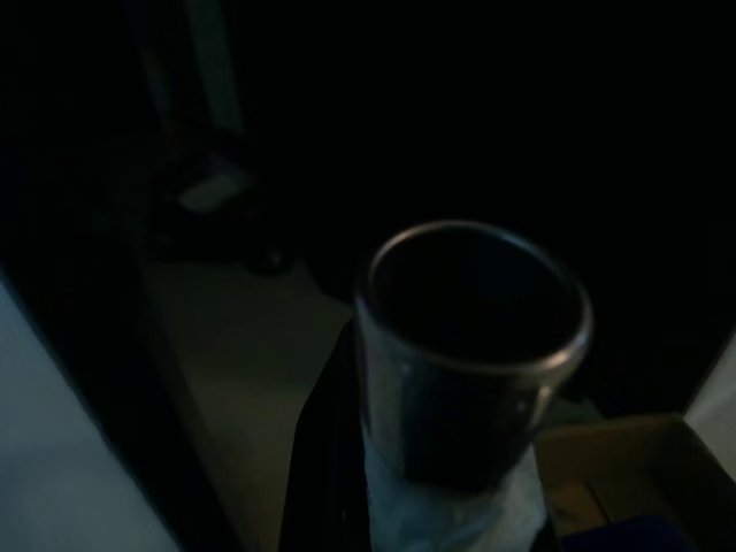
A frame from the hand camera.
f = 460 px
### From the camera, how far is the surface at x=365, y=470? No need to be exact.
6 centimetres or so.

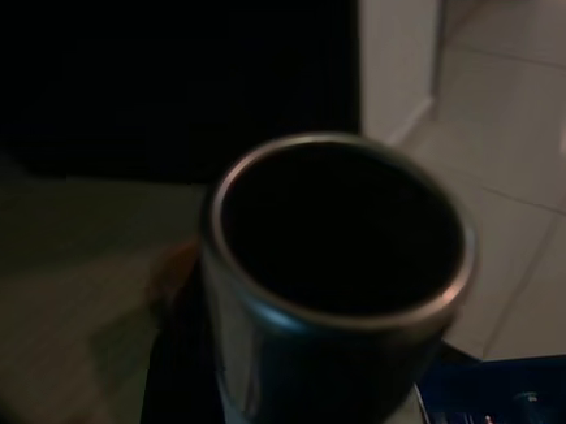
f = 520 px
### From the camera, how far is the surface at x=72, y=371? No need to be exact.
86 centimetres or so.

